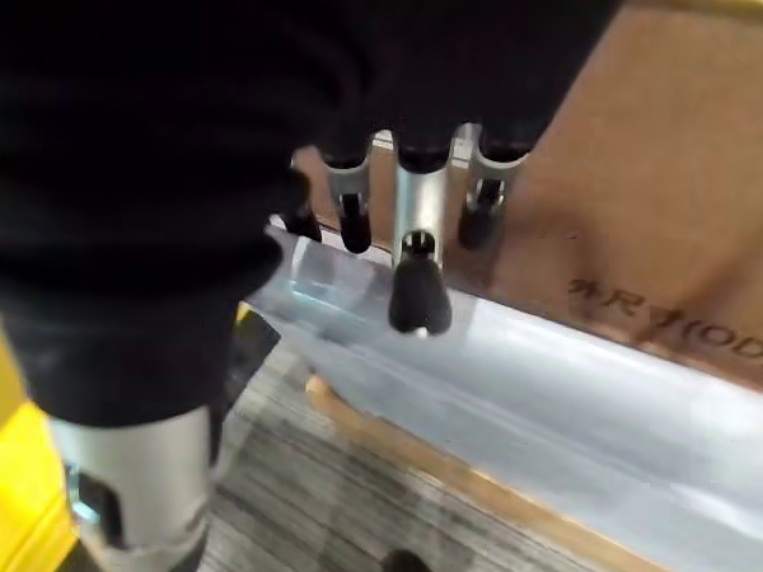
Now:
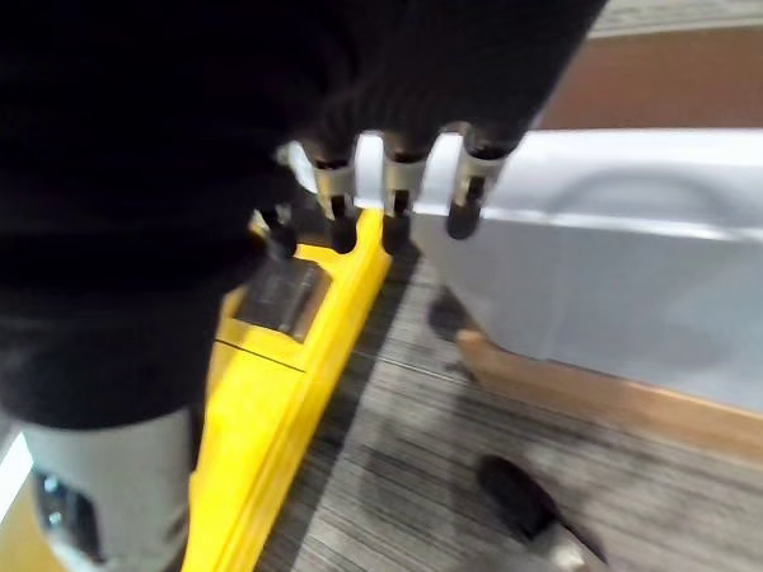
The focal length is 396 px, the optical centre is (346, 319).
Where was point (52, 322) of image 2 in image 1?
on the gripper
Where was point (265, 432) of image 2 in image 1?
hidden
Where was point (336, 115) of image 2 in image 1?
on the gripper
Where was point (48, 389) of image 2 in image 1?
on the gripper
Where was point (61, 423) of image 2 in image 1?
on the gripper
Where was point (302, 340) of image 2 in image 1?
hidden
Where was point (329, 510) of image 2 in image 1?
hidden
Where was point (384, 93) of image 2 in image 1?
on the gripper
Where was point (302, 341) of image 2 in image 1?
hidden
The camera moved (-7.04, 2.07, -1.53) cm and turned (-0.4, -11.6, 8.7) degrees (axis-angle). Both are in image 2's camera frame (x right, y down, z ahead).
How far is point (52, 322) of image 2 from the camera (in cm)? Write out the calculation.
In image 1: it moves with the camera, so can't triangulate
Depth: about 5.2 cm
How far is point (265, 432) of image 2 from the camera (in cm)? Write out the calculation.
In image 1: hidden, so can't triangulate
Depth: about 48.0 cm
